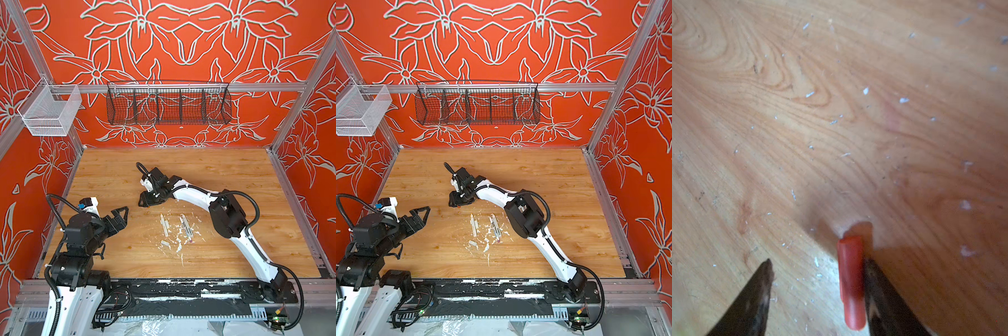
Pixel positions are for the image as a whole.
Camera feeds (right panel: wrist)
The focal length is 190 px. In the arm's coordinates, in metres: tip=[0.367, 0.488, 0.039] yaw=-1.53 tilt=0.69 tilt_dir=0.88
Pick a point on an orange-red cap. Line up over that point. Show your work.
Orange-red cap: at (850, 279)
Going straight down, the gripper lands at: (831, 255)
Offset right in the picture ~ 0.015 m
Offset up in the picture ~ -0.005 m
Picture right, in the arm's axes = (cos(yaw), sin(yaw)) = (cos(-1.53), sin(-1.53)) = (0.041, -0.999)
Picture up, in the arm's axes = (-sin(yaw), cos(yaw)) = (0.999, 0.041)
Move = offset right * picture right + offset up * picture up = 0.015 * (0.041, -0.999) + (-0.005) * (0.999, 0.041) = (-0.004, -0.015) m
New position = tip + move = (0.367, 0.488) + (-0.004, -0.015) = (0.363, 0.473) m
Length of the move = sqrt((-0.004)**2 + (-0.015)**2) = 0.016 m
Lined up before moving (within 0.02 m)? 0.016 < 0.02, so yes
